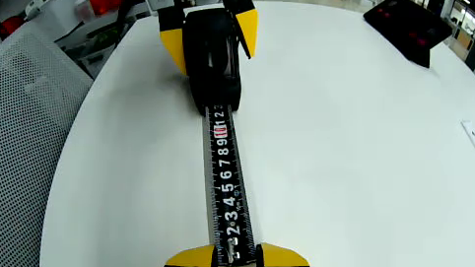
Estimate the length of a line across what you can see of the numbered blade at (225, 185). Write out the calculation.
True size ≈ 2.4 cm
Edges: (208, 188), (242, 183)
Apparent size = √((242 − 208)² + (188 − 183)²) = 34 px
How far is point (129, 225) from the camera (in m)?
0.132
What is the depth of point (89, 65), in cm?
114.1
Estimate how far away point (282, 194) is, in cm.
14.5
